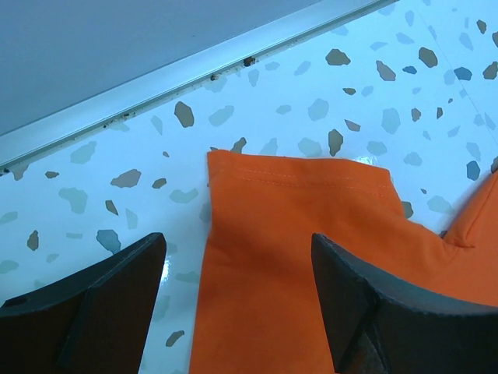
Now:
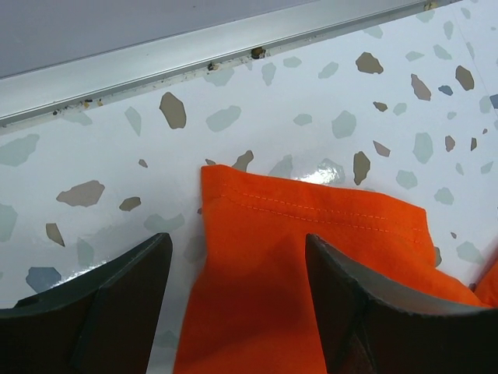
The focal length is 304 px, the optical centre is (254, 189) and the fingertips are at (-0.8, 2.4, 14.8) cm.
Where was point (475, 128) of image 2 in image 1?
[441, 98]
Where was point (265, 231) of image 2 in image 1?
[256, 194]
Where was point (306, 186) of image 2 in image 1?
[288, 160]
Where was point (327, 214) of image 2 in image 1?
[306, 179]
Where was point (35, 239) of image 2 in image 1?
[99, 211]
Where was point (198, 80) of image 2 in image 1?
[200, 89]
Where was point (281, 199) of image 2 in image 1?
[268, 171]
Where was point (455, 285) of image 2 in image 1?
[418, 228]
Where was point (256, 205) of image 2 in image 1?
[249, 177]
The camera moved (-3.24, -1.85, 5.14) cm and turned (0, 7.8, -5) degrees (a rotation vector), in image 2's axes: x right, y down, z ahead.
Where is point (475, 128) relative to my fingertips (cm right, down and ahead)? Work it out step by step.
In image 1: (441, 98)
Lens distortion: small
Without the rotation = (441, 98) rotated by (0, -7.8, 5) degrees = (395, 118)
Disparity in x = 395 - 475 = -80 px
Pixels from centre = 395 - 254 = 141 px
Depth = (focal length * move right - pixels from centre * move ahead) / disparity = (304 * (-3.24) - 141 * 5.14) / (-80) = (-984.96 - 724.74) / (-80) = -1709.7 / (-80) = 21.4 cm
Right of the camera: about 15.8 cm
Down from the camera: about -4.4 cm
From the fingertips = (right, down, depth) - fingertips = (15.8, -4.4, 21.4) - (-0.8, 2.4, 14.8) = (16.6, -6.8, 6.6) cm
Is that point where the fingertips would close? no
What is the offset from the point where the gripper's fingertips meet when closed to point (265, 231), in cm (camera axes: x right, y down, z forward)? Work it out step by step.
In image 1: (256, 194)
Lens distortion: small
Without the rotation = (256, 194) rotated by (0, -7.8, 5) degrees = (214, 192)
Disparity in x = 214 - 265 = -51 px
Pixels from centre = 214 - 254 = -40 px
Depth = (focal length * move right - pixels from centre * move ahead) / disparity = (304 * (-3.24) - (-40) * 5.14) / (-51) = (-984.96 - (-205.6)) / (-51) = -779.36 / (-51) = 15.3 cm
Right of the camera = (x - centre x) * depth / focal length = (265 - 254) * 15.3 / 304 = 0.6 cm
Down from the camera = (y - centre y) * depth / focal length = (231 - 189) * 15.3 / 304 = 2.1 cm
From the fingertips = (right, down, depth) - fingertips = (0.6, 2.1, 15.3) - (-0.8, 2.4, 14.8) = (1.4, -0.3, 0.5) cm
Is that point where the fingertips would close? maybe
